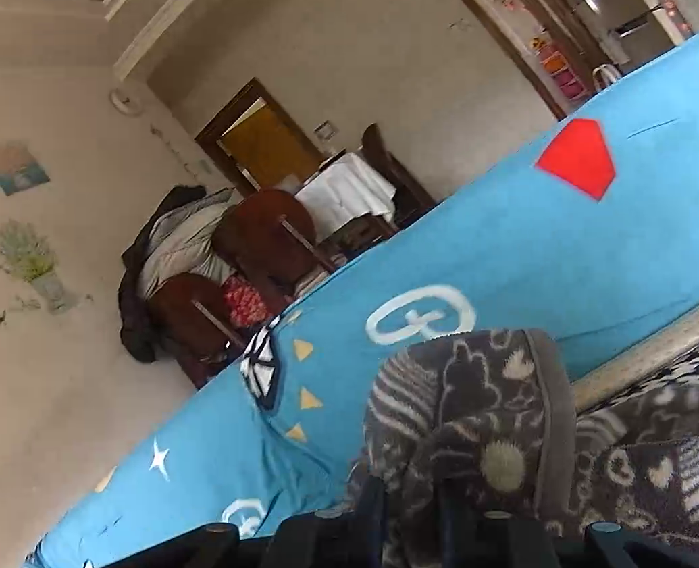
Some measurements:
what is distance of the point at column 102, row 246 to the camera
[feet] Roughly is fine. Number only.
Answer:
7
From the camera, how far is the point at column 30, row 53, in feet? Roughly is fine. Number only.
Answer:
7
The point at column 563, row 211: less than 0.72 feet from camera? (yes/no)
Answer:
no
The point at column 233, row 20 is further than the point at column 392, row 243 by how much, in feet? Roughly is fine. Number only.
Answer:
11
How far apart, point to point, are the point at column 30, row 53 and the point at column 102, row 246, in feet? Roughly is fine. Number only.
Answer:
4
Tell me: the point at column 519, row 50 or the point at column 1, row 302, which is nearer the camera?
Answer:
point at column 1, row 302
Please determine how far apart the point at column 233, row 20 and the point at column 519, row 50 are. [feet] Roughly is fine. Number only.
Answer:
8
